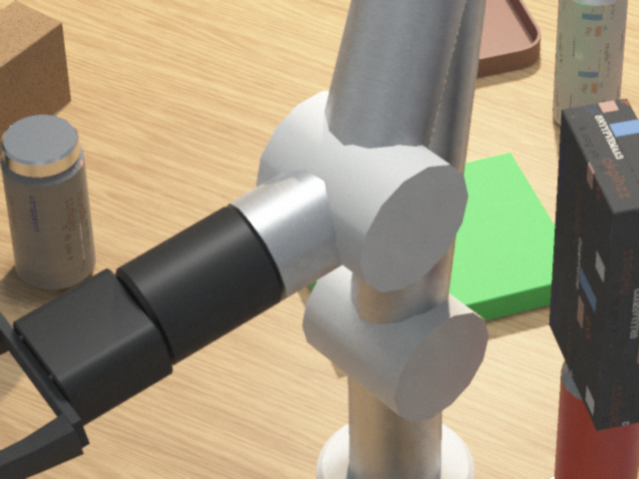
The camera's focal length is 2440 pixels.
I want to know how far the box at (598, 258) is from the spot at (340, 258). (Unit: m) Answer: 0.16 meters
How far do you reckon the spot at (11, 37) is from the jar at (47, 202)? (Unit: m) Answer: 0.21 meters
is the spot at (601, 140) behind the jar at (47, 202) depth-wise
(Y/N) Answer: N
Out of the spot at (340, 258) and the spot at (521, 214), which one is the farther away? Answer: the spot at (521, 214)
I'm trying to figure out if the spot at (11, 37) or the box at (598, 258) is closer to the camera. Which? Answer: the box at (598, 258)
Range to the spot at (472, 222)? (Unit: m) Answer: 1.82 meters
From where this photo was taken, how far away is the spot at (492, 242)? (Unit: m) Answer: 1.81 meters
